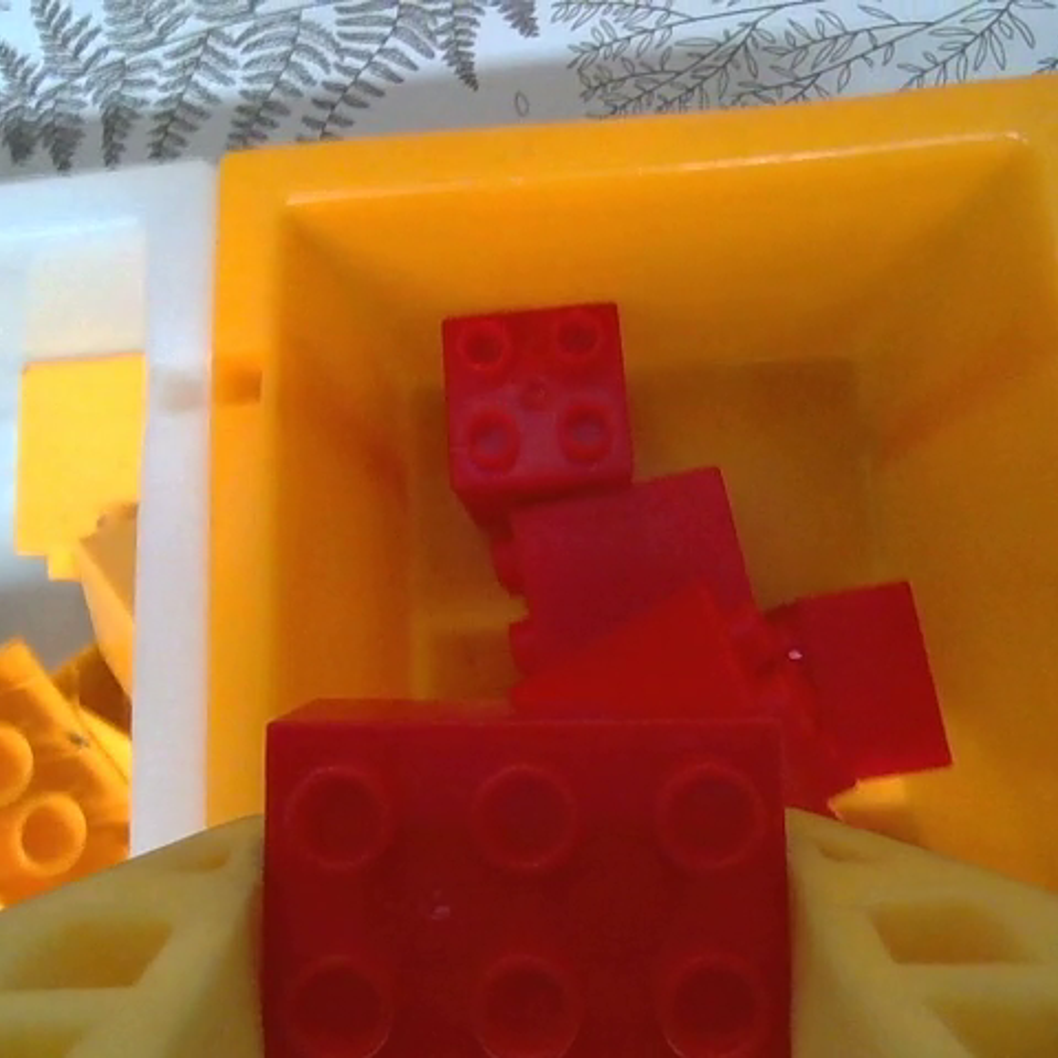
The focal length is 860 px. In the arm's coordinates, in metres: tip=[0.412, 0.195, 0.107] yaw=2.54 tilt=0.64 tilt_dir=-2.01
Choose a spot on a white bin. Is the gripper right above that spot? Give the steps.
White bin: pixel (173, 441)
Spot straight below the gripper: (520, 856)
Error right in the image ~ -0.048 m
Error up in the image ~ 0.052 m
Image right, in the arm's axes = (cos(yaw), sin(yaw)) = (cos(2.54), sin(2.54)) = (-0.824, 0.566)
Image up, in the arm's axes = (-sin(yaw), cos(yaw)) = (-0.566, -0.824)
Move = error right * image right + error up * image up = -0.048 * (-0.824, 0.566) + 0.052 * (-0.566, -0.824) = (0.010, -0.070) m
Goal = tip + move = (0.412, 0.195) + (0.010, -0.070) = (0.422, 0.125) m
Length of the move = sqrt(0.010**2 + (-0.070)**2) = 0.071 m
Lined up (within 0.02 m)? 0.071 >= 0.02, so no
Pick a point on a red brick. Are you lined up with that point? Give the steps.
Red brick: pixel (525, 851)
Spot straight below the gripper: (520, 856)
Error right in the image ~ 0.003 m
Error up in the image ~ 0.004 m
Image right, in the arm's axes = (cos(yaw), sin(yaw)) = (cos(2.54), sin(2.54)) = (-0.824, 0.566)
Image up, in the arm's axes = (-sin(yaw), cos(yaw)) = (-0.566, -0.824)
Move = error right * image right + error up * image up = 0.003 * (-0.824, 0.566) + 0.004 * (-0.566, -0.824) = (-0.005, -0.002) m
Goal = tip + move = (0.412, 0.195) + (-0.005, -0.002) = (0.407, 0.193) m
Length of the move = sqrt((-0.005)**2 + (-0.002)**2) = 0.005 m
Lined up (within 0.02 m)? 0.005 < 0.02, so yes
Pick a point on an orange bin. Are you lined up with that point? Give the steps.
Orange bin: pixel (679, 221)
Spot straight below the gripper: (520, 856)
Error right in the image ~ 0.023 m
Error up in the image ~ 0.085 m
Image right, in the arm's axes = (cos(yaw), sin(yaw)) = (cos(2.54), sin(2.54)) = (-0.824, 0.566)
Image up, in the arm's axes = (-sin(yaw), cos(yaw)) = (-0.566, -0.824)
Move = error right * image right + error up * image up = 0.023 * (-0.824, 0.566) + 0.085 * (-0.566, -0.824) = (-0.067, -0.057) m
Goal = tip + move = (0.412, 0.195) + (-0.067, -0.057) = (0.345, 0.138) m
Length of the move = sqrt((-0.067)**2 + (-0.057)**2) = 0.088 m
Lined up (within 0.02 m)? 0.088 >= 0.02, so no
